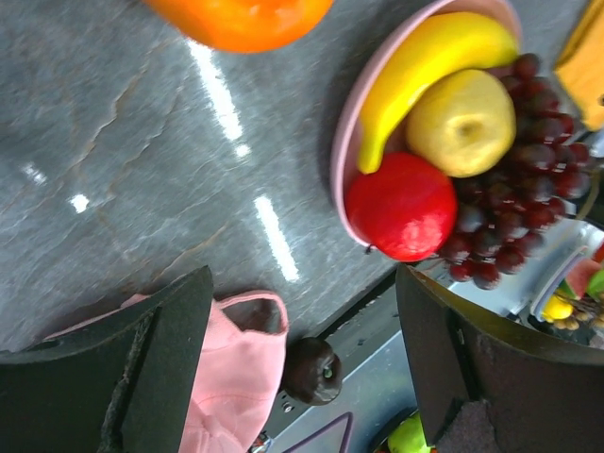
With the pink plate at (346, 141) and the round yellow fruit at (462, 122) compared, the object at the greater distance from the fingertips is the round yellow fruit.
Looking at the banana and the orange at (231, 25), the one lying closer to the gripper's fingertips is the orange.
